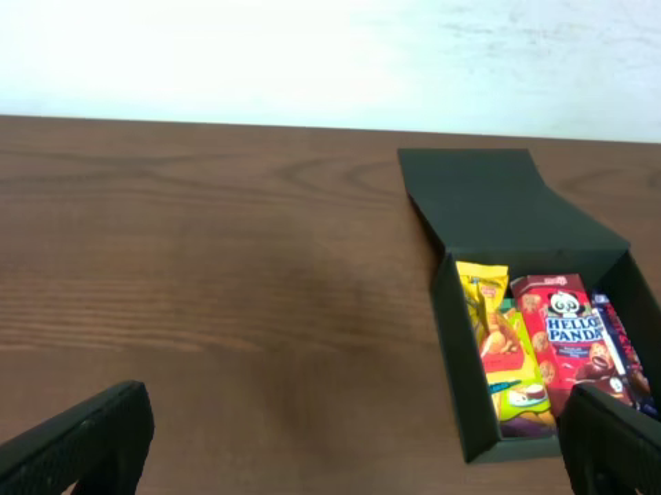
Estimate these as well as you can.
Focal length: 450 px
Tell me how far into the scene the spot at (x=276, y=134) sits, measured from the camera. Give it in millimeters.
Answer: 653 mm
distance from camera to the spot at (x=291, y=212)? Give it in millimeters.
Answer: 563 mm
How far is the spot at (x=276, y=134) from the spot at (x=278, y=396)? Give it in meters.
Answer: 0.382 m
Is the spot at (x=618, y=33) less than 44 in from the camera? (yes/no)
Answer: yes
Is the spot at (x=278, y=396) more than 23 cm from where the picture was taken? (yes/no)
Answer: yes
